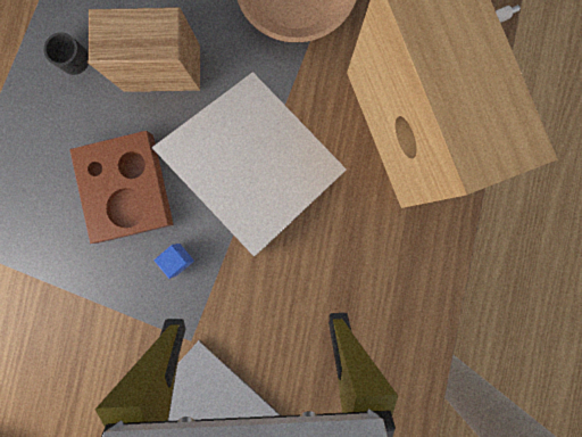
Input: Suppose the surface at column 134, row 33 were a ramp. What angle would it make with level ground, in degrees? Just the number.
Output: 0
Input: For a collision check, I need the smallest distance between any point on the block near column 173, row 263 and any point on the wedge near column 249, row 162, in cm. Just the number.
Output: 5
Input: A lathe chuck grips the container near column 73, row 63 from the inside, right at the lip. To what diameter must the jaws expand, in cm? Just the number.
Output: 3
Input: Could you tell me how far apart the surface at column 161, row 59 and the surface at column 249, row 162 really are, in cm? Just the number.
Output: 11
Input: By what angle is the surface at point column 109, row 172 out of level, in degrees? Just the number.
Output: 0
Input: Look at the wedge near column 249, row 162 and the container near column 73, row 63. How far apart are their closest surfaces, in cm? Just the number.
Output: 12
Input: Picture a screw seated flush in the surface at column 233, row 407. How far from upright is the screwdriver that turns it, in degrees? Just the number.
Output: 11
